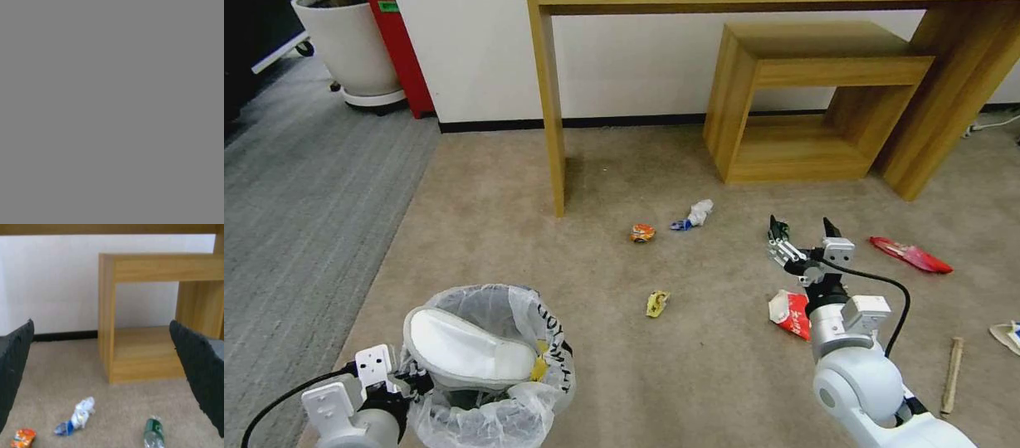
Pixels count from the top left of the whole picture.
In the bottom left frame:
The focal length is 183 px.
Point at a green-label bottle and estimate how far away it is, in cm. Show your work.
Location: (154, 432)
Edge pixels: (143, 433), (163, 432)
Apparent size = sqrt((163 - 143)**2 + (433 - 432)**2) = 20 px
Real size ~ 6.5 cm
Depth = focal length * real size / apparent size = 183 * 6.5 / 20 = 59.5 cm
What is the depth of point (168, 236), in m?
1.240
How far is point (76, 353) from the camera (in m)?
1.164
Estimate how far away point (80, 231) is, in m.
0.923
